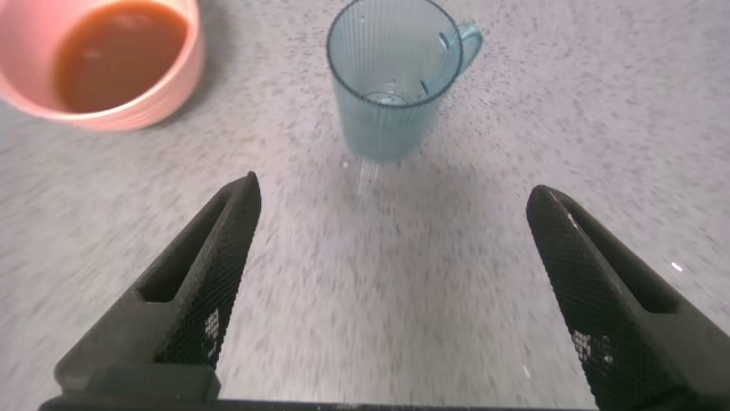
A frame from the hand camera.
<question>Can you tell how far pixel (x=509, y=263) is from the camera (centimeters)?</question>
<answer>29.8 centimeters</answer>
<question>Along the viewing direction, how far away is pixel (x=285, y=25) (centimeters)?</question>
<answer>34.7 centimeters</answer>
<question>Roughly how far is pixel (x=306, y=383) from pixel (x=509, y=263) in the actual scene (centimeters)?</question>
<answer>18.3 centimeters</answer>
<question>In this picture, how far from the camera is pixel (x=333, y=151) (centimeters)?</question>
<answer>31.7 centimeters</answer>
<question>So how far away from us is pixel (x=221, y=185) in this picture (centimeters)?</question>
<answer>30.7 centimeters</answer>
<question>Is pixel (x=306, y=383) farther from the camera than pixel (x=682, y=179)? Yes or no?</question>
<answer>no</answer>
